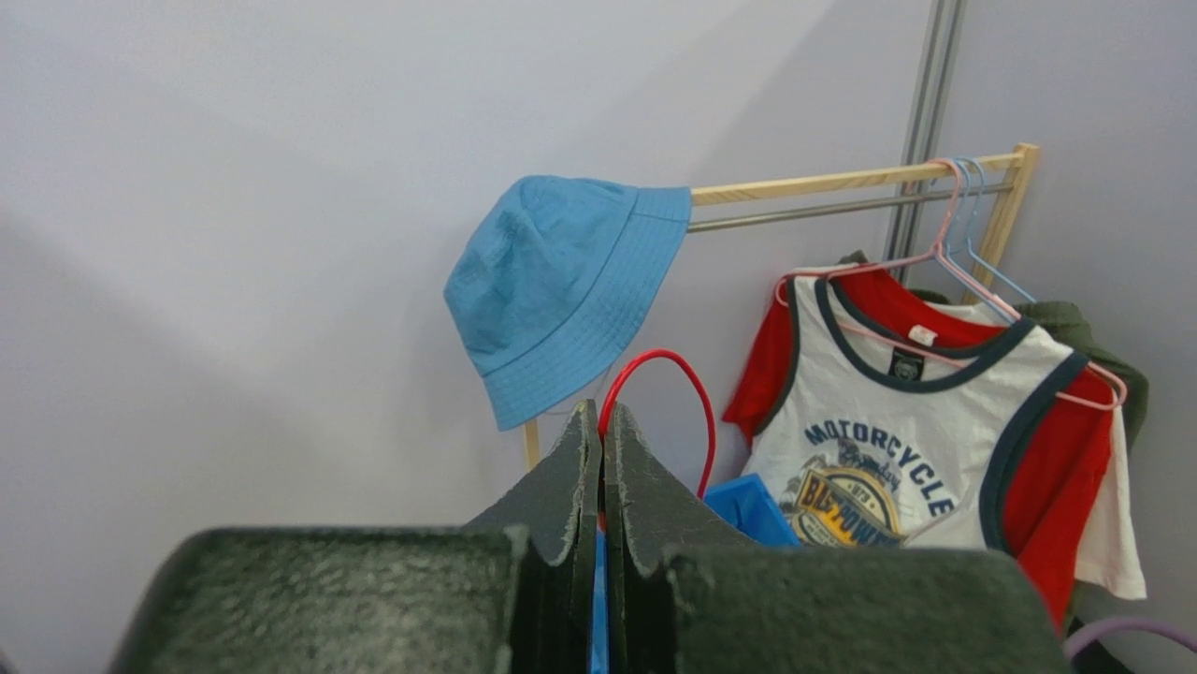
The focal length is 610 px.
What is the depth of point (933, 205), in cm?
85.1
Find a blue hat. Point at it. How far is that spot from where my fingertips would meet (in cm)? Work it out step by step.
Where the fingertips would meet: pixel (603, 420), depth ~ 14.9 cm
Blue hat: pixel (563, 289), depth ~ 49.6 cm
Forward = object depth - fingertip depth = 49.6 - 14.9 = 34.7 cm
Right of the fingertips ~ -3.5 cm
Down from the fingertips ~ -6.2 cm
Total distance = sqrt(forward**2 + right**2 + down**2) = sqrt(34.7**2 + (-3.5)**2 + (-6.2)**2) = 35.4 cm
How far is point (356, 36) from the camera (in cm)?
53.4
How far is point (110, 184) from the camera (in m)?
0.51
